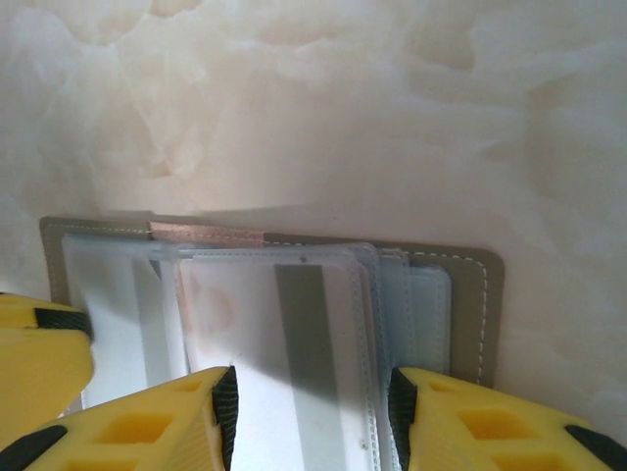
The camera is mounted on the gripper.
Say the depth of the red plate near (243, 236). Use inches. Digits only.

Red plate not visible

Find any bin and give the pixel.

Bin not visible

